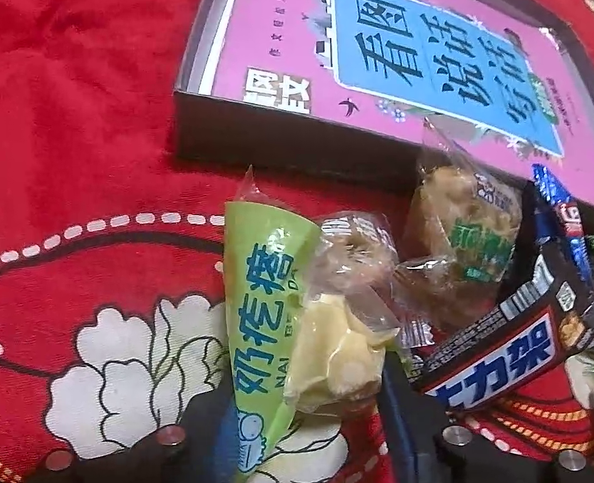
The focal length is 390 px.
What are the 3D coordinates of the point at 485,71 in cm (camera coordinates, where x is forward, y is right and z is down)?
(22.1, 12.5, -11.8)

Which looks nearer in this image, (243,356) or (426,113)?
(243,356)

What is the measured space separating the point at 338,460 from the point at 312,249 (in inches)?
2.83

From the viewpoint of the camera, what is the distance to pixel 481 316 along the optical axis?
0.13 metres

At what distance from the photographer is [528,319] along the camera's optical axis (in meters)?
0.11

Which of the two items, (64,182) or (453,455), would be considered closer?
(453,455)

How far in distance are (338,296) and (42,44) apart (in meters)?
0.19

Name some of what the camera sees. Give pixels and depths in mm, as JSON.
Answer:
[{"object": "dark tray", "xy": [275, 141], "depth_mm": 138}, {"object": "green candy bag", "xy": [264, 317], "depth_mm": 97}]

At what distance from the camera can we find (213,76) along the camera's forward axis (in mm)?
161

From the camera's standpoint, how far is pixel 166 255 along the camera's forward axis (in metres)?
0.12

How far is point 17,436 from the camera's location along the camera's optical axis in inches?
3.29

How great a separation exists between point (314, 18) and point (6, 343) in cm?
21.3

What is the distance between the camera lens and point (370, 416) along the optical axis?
123 millimetres

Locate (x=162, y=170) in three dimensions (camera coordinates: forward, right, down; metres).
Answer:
(0.136, -0.050, -0.026)

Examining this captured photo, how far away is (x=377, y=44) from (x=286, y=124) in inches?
4.47

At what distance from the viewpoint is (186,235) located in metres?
0.13

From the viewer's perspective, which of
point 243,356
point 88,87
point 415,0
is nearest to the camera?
point 243,356

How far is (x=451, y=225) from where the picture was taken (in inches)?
4.68
